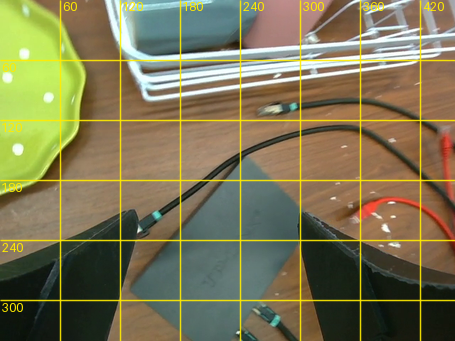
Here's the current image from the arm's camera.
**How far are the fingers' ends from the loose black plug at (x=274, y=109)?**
0.193 m.

